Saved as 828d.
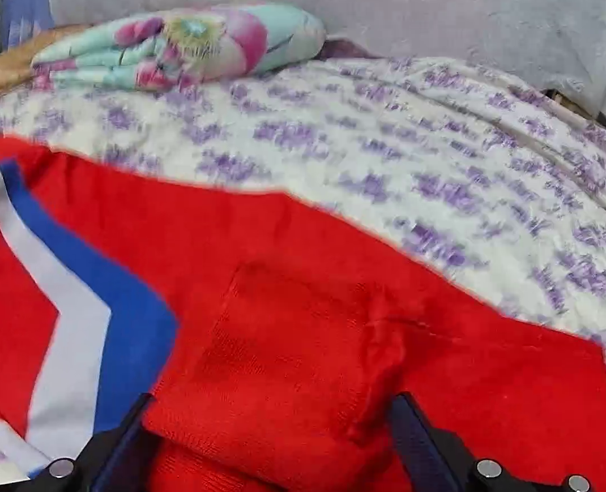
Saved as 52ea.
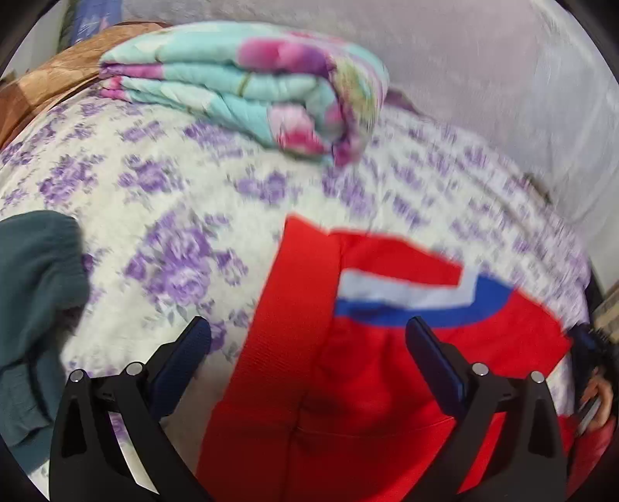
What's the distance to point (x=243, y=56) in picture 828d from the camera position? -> Maybe 18.1 inches.
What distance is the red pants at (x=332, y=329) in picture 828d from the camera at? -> The red pants at (x=332, y=329) in picture 828d sits about 4.5 inches away.
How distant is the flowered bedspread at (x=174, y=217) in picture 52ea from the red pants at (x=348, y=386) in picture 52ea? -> About 5.8 inches.
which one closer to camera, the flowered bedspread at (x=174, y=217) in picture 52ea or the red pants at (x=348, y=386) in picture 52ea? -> Going with the red pants.
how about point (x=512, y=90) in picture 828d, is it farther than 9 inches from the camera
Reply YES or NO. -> YES
